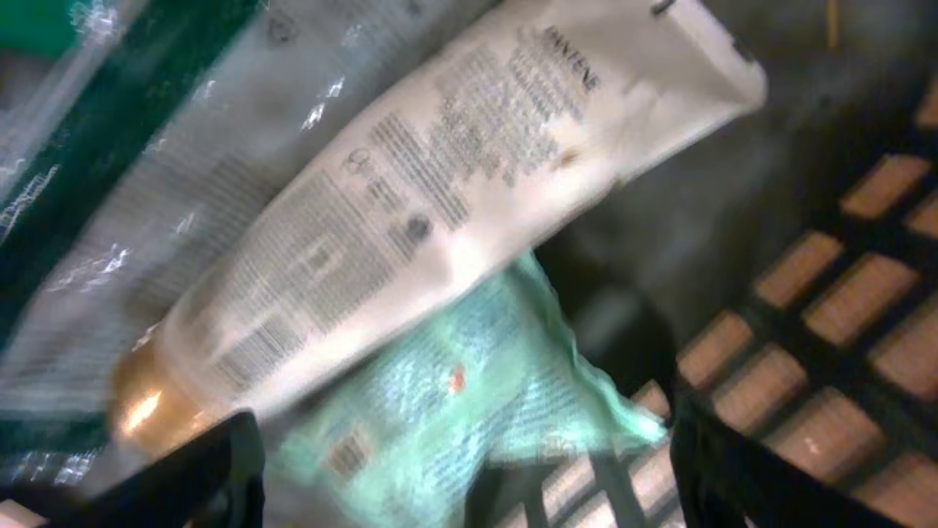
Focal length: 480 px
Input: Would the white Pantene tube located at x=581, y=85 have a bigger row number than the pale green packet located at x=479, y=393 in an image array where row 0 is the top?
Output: no
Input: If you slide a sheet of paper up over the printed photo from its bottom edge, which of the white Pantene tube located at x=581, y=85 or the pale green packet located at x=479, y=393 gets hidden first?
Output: the pale green packet
